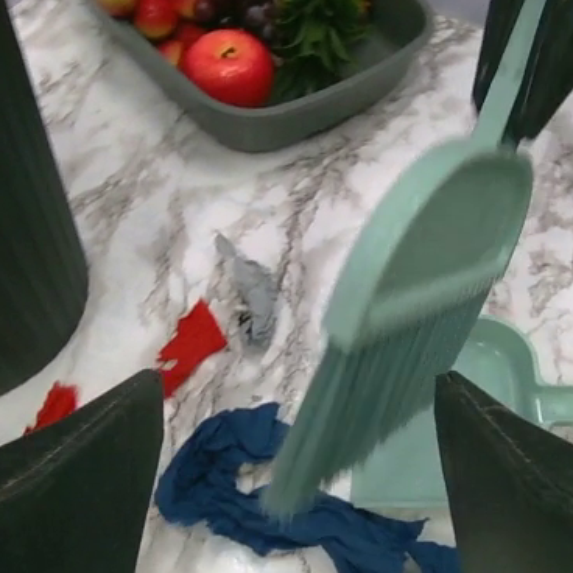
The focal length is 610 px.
Stretching a string straight from the camera to each, which of the teal dustpan at (399, 477) or the teal brush at (436, 243) needs less string?
(a) the teal dustpan (b) the teal brush
b
After rotating the image 180 degrees, would the teal brush at (436, 243) be shown lower than the teal dustpan at (399, 477)?
(a) no (b) yes
b
Would a stick that only spans the distance from the camera to the teal dustpan at (399, 477) be long enough to touch the teal brush at (436, 243) from the camera?
(a) yes (b) no
a
